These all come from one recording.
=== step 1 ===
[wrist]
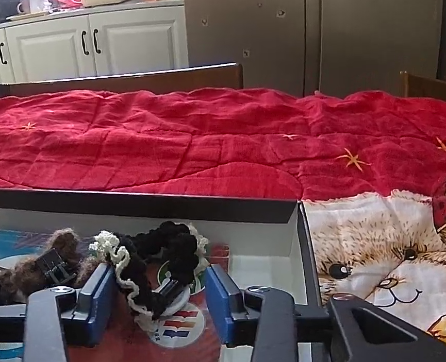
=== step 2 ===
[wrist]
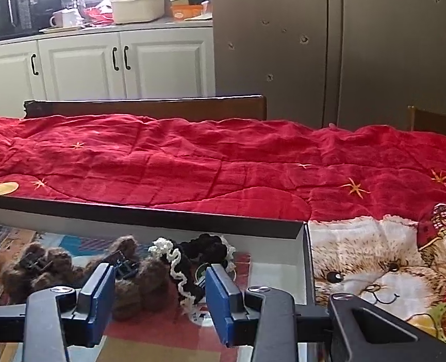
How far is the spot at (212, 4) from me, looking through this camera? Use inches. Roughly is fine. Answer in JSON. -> {"answer_in": 48}
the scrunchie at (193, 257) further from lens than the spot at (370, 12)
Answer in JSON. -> {"answer": false}
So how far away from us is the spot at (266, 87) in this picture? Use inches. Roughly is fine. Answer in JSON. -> {"answer_in": 52}
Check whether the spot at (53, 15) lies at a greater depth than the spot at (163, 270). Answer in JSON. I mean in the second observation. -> {"answer": true}
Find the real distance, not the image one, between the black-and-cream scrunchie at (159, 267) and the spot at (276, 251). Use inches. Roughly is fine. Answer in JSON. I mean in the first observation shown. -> {"answer_in": 3}
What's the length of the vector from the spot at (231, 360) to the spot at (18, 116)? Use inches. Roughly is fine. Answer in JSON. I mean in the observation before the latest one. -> {"answer_in": 16}
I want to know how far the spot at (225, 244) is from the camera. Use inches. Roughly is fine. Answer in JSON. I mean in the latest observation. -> {"answer_in": 11}
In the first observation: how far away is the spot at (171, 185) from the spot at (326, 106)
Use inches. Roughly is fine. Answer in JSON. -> {"answer_in": 9}
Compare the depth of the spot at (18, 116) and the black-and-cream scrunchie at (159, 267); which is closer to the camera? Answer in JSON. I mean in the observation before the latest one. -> {"answer": "black-and-cream scrunchie at (159, 267)"}
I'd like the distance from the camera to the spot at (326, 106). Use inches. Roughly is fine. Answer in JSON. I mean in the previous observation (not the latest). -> {"answer_in": 17}
